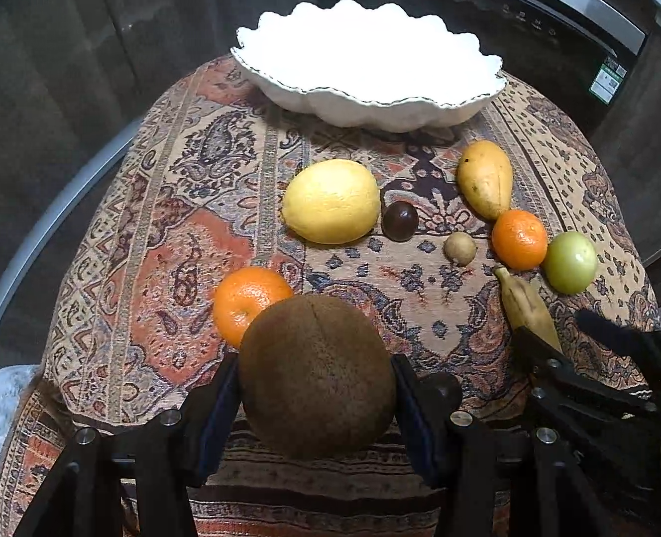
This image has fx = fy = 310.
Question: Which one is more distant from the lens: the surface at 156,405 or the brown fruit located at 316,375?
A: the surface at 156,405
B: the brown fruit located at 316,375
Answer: A: the surface at 156,405

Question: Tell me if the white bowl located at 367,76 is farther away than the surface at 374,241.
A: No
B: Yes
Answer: B: Yes

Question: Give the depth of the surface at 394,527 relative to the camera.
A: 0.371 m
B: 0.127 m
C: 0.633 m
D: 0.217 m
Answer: B: 0.127 m

